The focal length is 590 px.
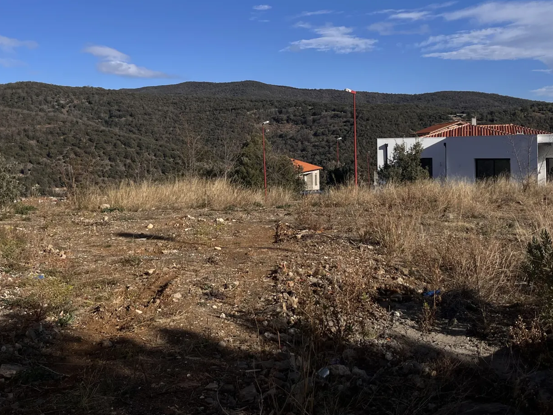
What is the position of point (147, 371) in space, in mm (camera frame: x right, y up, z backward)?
(-788, -992, -3673)

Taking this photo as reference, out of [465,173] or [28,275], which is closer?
[28,275]

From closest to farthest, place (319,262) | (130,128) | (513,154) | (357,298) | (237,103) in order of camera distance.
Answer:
(357,298)
(319,262)
(513,154)
(130,128)
(237,103)

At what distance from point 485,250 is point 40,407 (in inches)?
173

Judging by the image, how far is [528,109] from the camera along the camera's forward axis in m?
51.7

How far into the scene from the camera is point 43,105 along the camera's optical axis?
135 feet

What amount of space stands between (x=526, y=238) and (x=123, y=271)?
4771 mm

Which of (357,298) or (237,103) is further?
(237,103)

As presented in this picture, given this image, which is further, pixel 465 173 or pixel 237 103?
pixel 237 103

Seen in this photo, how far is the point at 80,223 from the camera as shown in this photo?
34.2 feet

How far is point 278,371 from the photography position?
144 inches

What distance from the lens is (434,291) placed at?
5494mm

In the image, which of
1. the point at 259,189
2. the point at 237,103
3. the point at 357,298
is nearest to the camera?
the point at 357,298

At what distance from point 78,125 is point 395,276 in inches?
1311

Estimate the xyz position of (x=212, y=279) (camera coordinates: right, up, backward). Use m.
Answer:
(-0.63, -0.70, -5.90)

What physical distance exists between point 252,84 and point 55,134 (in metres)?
33.4

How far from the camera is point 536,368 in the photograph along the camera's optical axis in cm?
381

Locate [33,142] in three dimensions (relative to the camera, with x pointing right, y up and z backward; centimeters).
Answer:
(-1313, 352, -3150)

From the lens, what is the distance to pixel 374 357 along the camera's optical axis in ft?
13.2

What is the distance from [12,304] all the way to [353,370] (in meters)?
2.90

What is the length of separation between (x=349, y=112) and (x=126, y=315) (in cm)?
4373

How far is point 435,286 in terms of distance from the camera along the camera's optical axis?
18.6ft

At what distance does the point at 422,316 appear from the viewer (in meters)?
4.73
